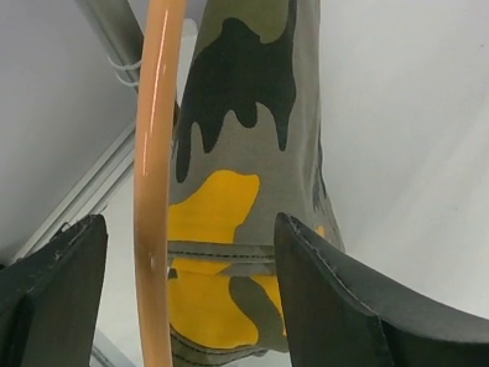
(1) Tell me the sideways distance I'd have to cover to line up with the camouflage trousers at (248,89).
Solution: 2.6 cm to the right, roughly.
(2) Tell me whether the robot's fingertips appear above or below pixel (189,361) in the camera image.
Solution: The robot's fingertips appear above pixel (189,361) in the camera image.
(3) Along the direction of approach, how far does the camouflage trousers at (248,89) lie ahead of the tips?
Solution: Estimated 8.4 cm.
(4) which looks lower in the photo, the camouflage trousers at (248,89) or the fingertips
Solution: The fingertips are lower in the photo.
